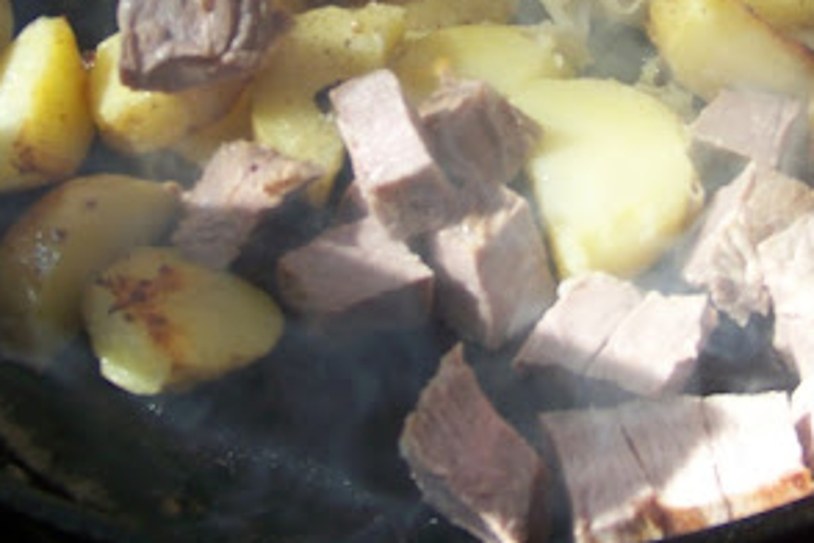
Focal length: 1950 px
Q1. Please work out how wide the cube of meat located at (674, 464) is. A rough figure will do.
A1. About 1 inch.

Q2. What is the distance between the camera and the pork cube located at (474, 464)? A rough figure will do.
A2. About 13 inches.

